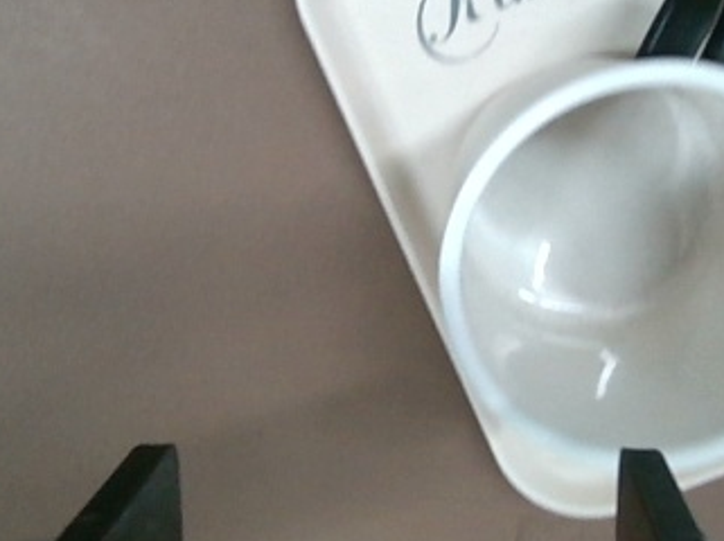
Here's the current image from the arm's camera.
(1) Which is it in the photo: is the cup up or down from the black handle?
Solution: down
(2) In what sideways direction, relative to this photo, does the black handle have to be moved to line up with the gripper?
Solution: left
(3) If the robot moves its gripper to the left, does the gripper head away from the cup? Return a boolean.
Solution: True
